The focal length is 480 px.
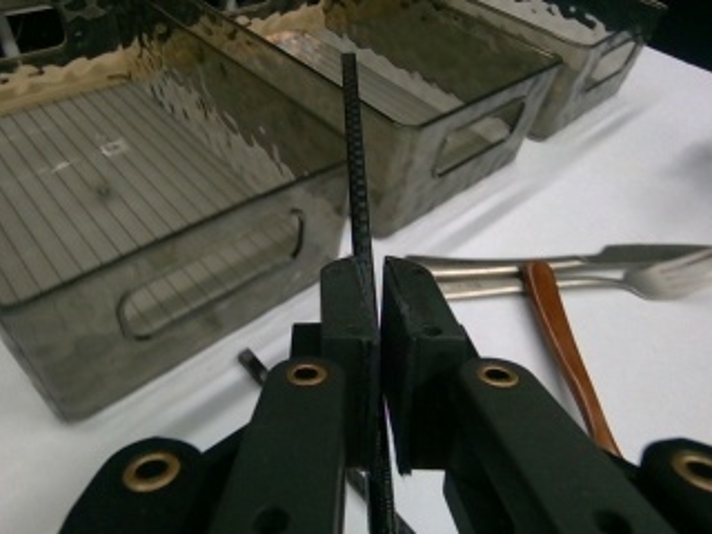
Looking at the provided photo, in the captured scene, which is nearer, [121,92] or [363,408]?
[363,408]

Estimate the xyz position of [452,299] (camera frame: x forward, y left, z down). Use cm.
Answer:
(26.5, -5.2, 1.7)

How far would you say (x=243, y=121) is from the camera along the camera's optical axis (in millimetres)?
273

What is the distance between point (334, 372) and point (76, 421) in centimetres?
17.0

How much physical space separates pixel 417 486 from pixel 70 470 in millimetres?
137

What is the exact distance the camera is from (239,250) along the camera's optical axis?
26.3cm

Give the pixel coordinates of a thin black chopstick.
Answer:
(354,156)

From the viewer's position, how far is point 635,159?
39.1cm

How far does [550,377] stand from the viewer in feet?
0.797

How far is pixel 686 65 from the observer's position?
1.717ft

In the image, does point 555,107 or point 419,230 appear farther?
point 555,107

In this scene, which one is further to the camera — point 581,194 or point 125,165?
point 581,194

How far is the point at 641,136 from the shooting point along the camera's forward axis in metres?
0.414

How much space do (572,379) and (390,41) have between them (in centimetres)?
30.3

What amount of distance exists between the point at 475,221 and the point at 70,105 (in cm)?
29.2

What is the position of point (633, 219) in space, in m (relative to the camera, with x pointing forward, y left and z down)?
(0.338, -0.188, -0.033)

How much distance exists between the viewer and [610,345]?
26.2 centimetres

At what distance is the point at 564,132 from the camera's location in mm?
404
